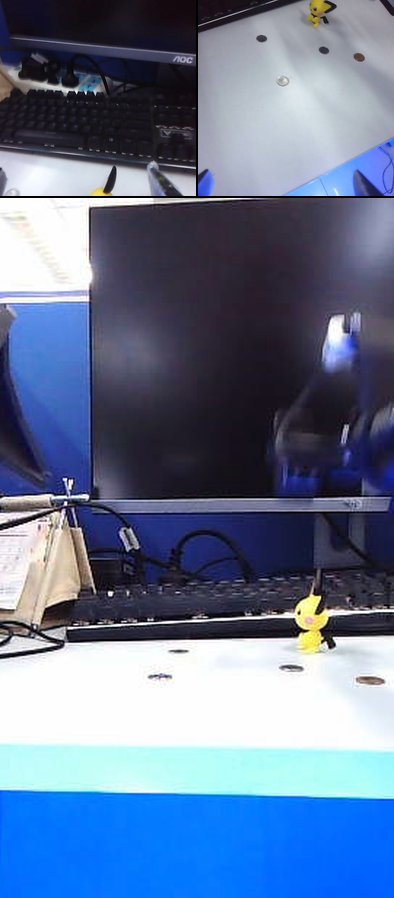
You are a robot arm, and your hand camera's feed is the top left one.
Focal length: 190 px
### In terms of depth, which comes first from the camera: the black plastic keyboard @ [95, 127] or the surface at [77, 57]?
The black plastic keyboard @ [95, 127].

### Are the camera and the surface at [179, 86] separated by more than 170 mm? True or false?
True.

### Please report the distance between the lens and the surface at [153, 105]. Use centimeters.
31.0 cm.

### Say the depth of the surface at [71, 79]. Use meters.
0.396 m.

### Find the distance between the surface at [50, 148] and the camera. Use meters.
0.274 m.

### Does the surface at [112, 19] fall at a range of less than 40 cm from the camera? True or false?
True.

